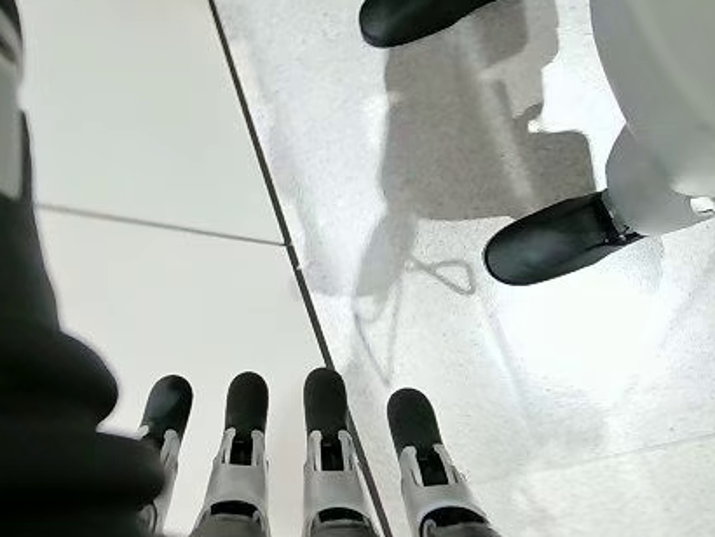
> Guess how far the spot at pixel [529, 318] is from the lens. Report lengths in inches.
21.6 inches
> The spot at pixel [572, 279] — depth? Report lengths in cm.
54.9 centimetres
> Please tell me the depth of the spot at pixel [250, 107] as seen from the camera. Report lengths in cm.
61.8 centimetres
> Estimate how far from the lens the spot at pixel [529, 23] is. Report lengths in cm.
56.5 centimetres
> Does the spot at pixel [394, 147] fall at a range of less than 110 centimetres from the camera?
Yes
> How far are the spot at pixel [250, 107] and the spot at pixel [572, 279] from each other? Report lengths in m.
0.376 metres
